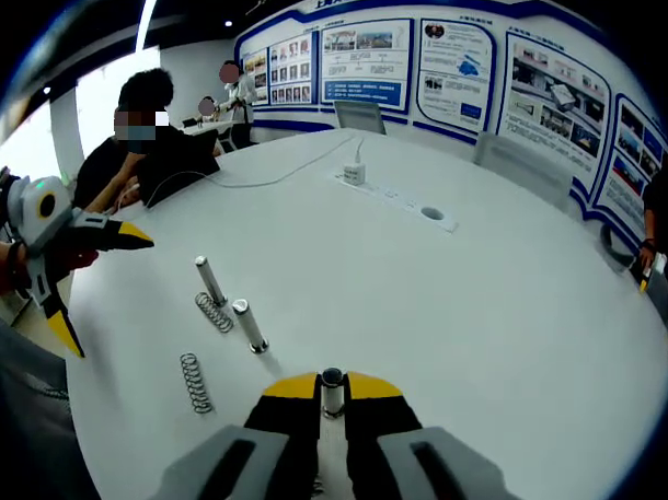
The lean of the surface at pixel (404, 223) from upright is 90°.
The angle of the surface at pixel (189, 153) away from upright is 21°.
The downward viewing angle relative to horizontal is 38°.
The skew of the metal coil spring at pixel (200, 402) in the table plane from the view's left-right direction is 56°.
